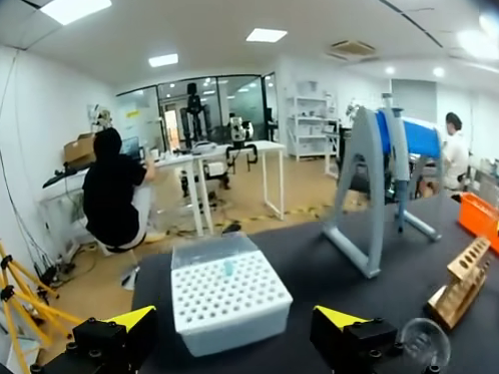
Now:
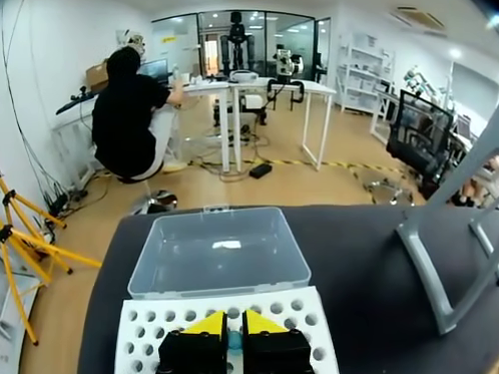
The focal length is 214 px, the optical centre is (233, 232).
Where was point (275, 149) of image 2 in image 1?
[241, 210]
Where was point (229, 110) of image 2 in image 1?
[196, 180]
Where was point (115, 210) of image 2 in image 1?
[104, 280]
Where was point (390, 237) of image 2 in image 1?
[319, 235]
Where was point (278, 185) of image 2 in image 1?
hidden
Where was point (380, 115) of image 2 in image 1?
[332, 155]
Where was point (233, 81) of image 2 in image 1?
[197, 153]
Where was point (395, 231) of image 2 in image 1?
[322, 231]
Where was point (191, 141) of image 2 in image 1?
[165, 213]
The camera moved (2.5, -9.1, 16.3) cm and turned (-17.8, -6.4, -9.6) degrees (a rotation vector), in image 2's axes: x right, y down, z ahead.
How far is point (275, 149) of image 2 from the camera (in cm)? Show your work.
Match in image 1: (241, 210)
Lens distortion: too large to triangulate
Depth by eye ≈ 202.3 cm
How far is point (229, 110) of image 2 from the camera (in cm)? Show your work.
Match in image 1: (196, 180)
Lens distortion: too large to triangulate
Depth by eye ≈ 268.9 cm
